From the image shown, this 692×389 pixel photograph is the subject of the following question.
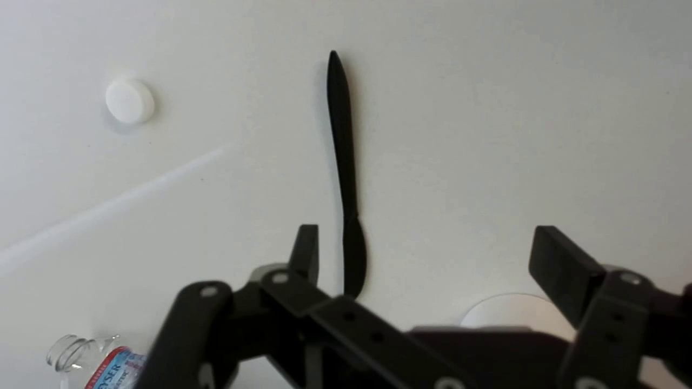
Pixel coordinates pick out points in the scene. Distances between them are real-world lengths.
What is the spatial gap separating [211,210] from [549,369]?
0.237m

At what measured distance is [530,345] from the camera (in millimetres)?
91

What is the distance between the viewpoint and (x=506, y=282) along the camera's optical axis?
0.246 m

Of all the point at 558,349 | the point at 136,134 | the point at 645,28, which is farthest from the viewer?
the point at 136,134

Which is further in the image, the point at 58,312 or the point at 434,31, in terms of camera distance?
the point at 58,312

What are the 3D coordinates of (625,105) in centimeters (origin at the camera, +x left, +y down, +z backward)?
(-13.9, -4.6, -19.8)

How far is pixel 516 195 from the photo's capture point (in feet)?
0.739

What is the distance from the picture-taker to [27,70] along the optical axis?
269 millimetres

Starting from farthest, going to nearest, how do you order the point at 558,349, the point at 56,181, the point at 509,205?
the point at 56,181 → the point at 509,205 → the point at 558,349

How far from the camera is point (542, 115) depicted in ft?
0.682

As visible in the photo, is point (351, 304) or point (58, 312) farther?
point (58, 312)

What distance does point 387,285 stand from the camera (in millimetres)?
265

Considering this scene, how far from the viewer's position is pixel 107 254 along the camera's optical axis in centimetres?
31.0

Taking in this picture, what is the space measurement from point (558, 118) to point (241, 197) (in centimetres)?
19.5

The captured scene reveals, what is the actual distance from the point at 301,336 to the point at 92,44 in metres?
0.253

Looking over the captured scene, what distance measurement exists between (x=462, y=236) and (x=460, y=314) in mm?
57

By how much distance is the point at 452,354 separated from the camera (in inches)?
3.35

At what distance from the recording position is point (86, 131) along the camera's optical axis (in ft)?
0.903

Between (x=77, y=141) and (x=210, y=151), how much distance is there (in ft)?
0.339

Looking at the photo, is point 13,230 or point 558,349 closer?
point 558,349

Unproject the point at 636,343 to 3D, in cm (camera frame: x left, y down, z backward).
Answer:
(-6.0, 3.1, -8.3)

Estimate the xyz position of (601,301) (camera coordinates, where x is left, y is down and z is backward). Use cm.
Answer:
(-6.2, 2.6, -9.7)

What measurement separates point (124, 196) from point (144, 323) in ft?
0.369
